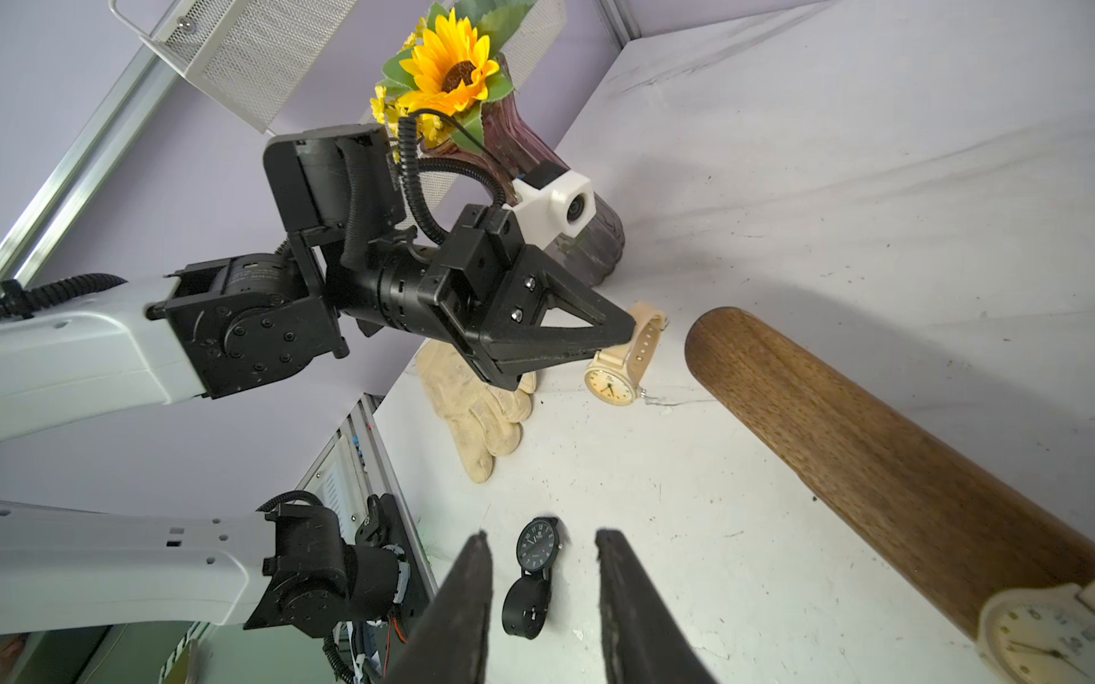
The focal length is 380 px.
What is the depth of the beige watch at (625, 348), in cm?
21.0
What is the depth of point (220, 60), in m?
0.318
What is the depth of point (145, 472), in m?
0.533
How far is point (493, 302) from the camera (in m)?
0.216
